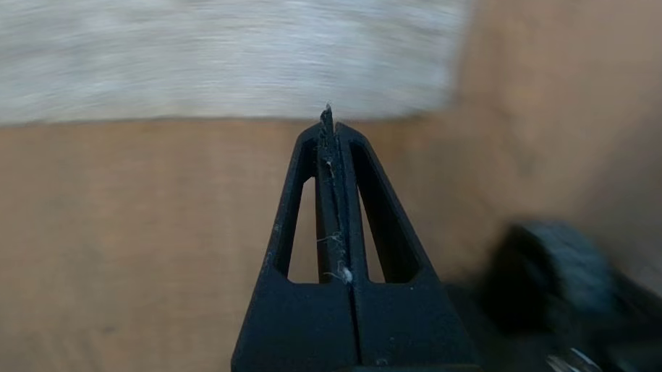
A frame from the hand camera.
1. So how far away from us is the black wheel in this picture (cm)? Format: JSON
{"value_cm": 47.8}
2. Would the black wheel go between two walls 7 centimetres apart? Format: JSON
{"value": false}
